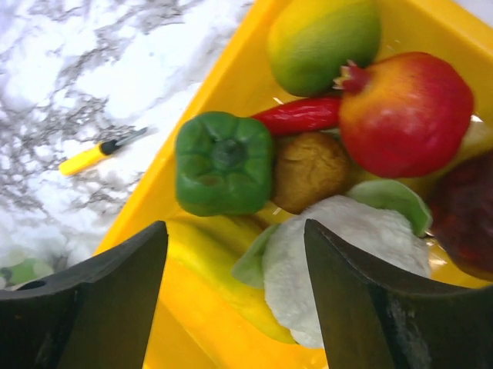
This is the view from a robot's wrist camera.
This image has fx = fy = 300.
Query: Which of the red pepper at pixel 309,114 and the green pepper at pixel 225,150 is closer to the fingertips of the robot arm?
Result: green pepper
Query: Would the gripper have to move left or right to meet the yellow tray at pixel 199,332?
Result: left
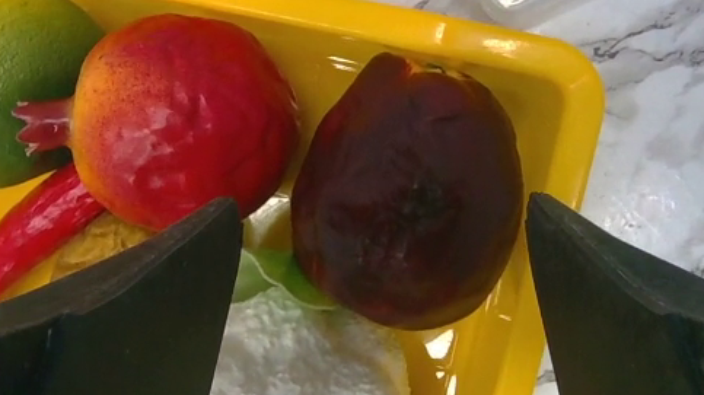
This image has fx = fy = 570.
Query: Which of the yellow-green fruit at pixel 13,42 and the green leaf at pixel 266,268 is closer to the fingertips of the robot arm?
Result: green leaf
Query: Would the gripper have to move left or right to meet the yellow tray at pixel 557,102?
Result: right
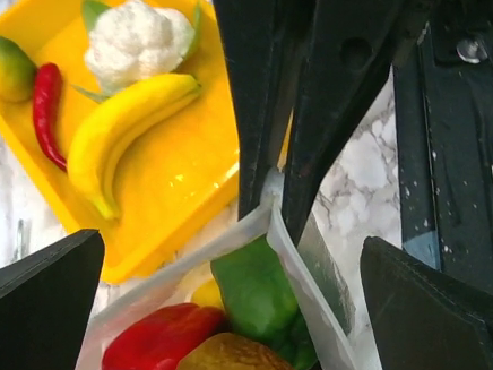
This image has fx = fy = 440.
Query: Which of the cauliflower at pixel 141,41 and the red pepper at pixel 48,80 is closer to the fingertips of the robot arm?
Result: cauliflower
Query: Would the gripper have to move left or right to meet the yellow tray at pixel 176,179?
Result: left
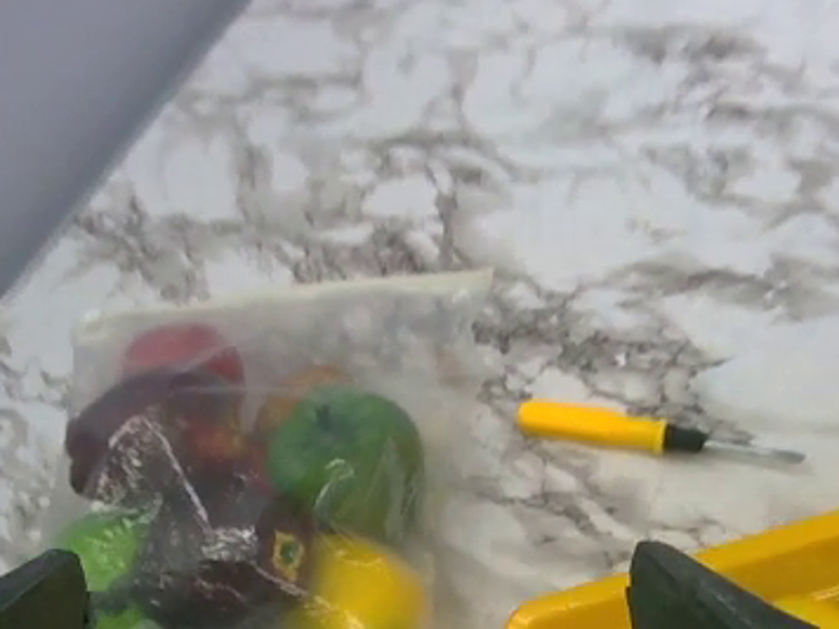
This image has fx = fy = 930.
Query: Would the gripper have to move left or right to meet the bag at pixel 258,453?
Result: left
